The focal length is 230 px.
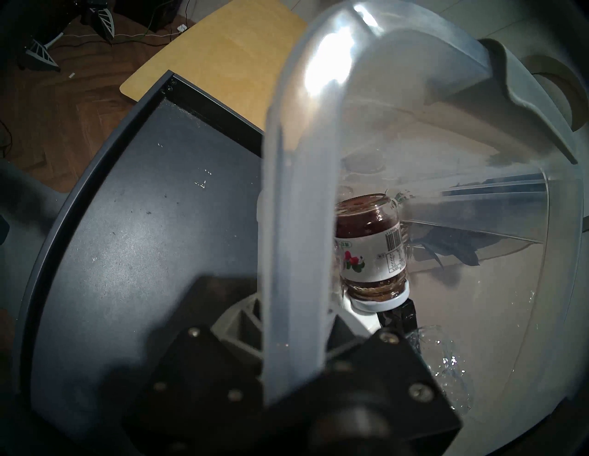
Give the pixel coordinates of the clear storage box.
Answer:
[445,159]

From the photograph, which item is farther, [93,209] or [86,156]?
[86,156]

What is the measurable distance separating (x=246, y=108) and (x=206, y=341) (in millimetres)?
708

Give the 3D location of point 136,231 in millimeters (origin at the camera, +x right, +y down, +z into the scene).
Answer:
(-236, 7, 321)

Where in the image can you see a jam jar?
[372,248]

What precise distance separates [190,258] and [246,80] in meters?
0.623

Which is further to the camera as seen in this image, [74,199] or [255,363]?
[74,199]

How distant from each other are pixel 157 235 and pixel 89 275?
0.371 feet

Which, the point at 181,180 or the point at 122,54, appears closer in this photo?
the point at 181,180

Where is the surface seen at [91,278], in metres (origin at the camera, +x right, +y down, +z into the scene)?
(-0.273, 0.071, 0.266)

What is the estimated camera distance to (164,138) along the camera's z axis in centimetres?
38.5

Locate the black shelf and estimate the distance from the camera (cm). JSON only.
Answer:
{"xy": [127, 239], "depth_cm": 31.0}

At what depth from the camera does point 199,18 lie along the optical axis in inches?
59.15

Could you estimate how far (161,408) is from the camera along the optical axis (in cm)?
4.5

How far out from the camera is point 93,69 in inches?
37.91

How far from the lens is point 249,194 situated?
476 millimetres

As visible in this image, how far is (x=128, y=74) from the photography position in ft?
3.597

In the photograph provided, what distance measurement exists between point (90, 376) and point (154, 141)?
38.0cm

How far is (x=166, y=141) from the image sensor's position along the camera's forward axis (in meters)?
0.386

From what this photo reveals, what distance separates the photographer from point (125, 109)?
41.44 inches
